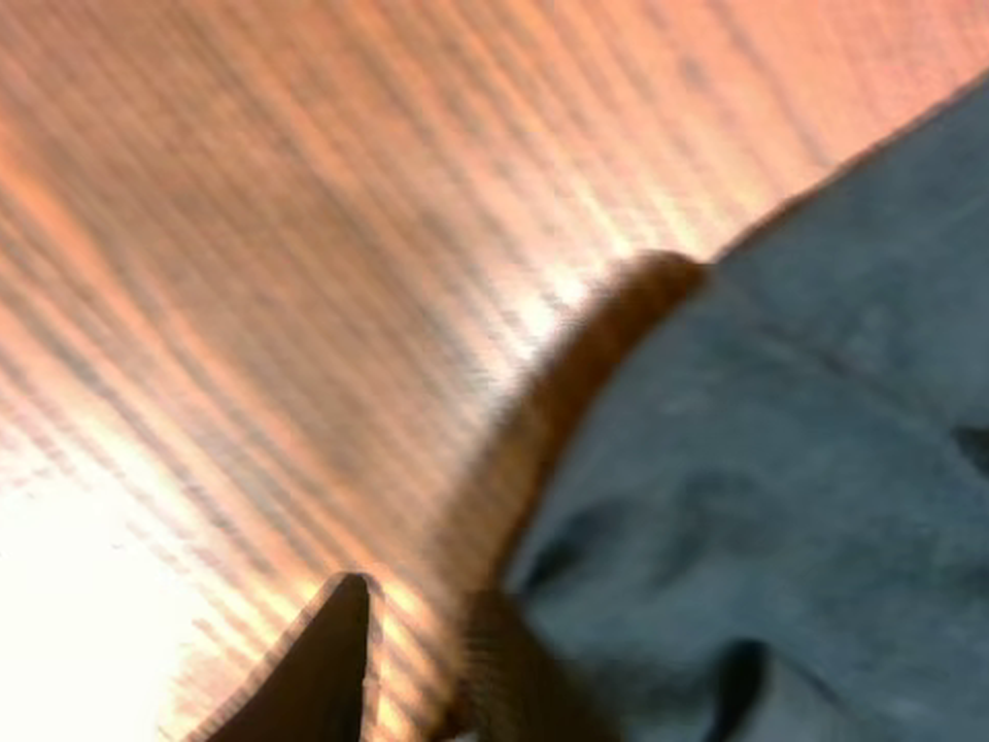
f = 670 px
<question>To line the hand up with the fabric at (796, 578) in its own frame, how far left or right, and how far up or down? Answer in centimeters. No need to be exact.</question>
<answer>It's 8cm to the right and 3cm down.</answer>
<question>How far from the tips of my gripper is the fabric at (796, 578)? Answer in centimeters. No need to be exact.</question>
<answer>10cm in a straight line.</answer>
